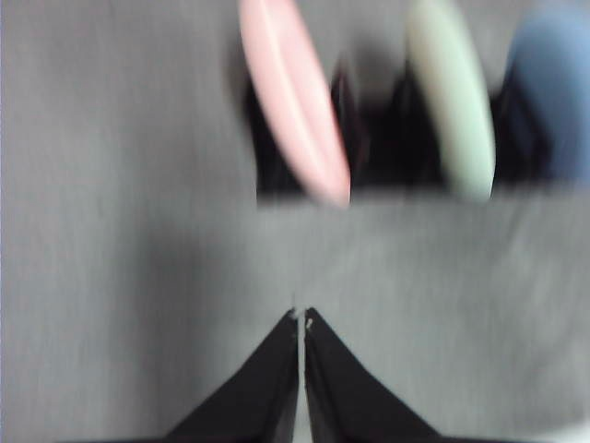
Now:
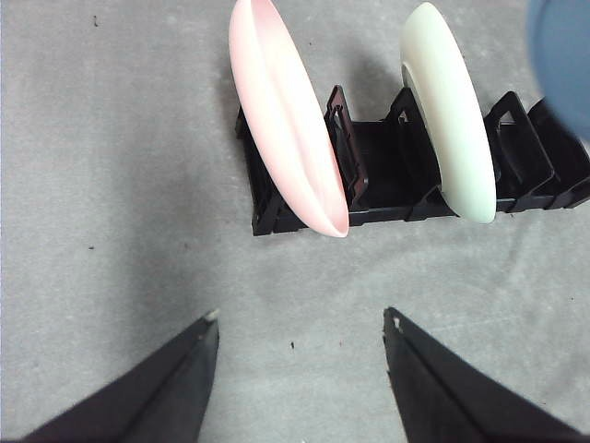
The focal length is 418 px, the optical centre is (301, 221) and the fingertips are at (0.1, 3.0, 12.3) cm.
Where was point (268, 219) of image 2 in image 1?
[272, 185]
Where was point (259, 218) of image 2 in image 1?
[263, 183]
